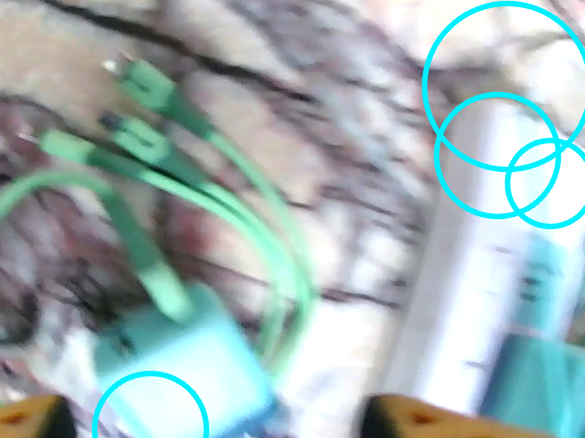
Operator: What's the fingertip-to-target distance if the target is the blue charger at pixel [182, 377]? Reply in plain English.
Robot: Distance from the fingertips to the blue charger at pixel [182, 377]: 37 millimetres.
